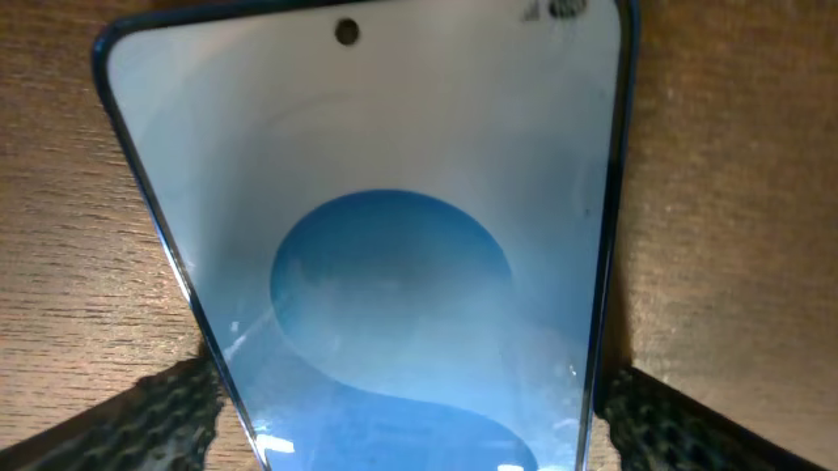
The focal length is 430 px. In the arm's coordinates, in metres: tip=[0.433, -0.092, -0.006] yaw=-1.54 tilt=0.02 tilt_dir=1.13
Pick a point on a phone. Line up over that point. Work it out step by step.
Phone: pixel (373, 143)
Where the gripper would land: (415, 386)
Error right in the picture ≈ -0.007 m
Error up in the picture ≈ 0.055 m
Picture right, in the arm's axes = (cos(yaw), sin(yaw)) = (cos(-1.54), sin(-1.54)) = (0.031, -1.000)
Picture up, in the arm's axes = (-sin(yaw), cos(yaw)) = (1.000, 0.031)
Move = error right · picture right + error up · picture up = -0.007 · (0.031, -1.000) + 0.055 · (1.000, 0.031) = (0.055, 0.009) m
New position = tip + move = (0.433, -0.092) + (0.055, 0.009) = (0.488, -0.083) m
Distance to move = √(0.055² + 0.009²) = 0.056 m
Lined up before moving (within 0.02 m)? 0.056 ≥ 0.02, so no
